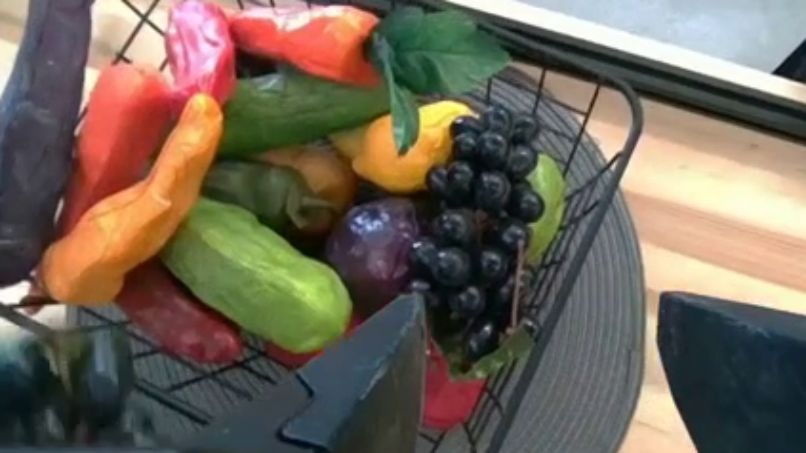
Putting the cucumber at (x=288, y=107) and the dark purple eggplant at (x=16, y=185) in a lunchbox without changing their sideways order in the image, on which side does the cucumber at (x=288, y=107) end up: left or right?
right
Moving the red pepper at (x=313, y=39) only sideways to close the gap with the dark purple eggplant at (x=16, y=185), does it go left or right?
left
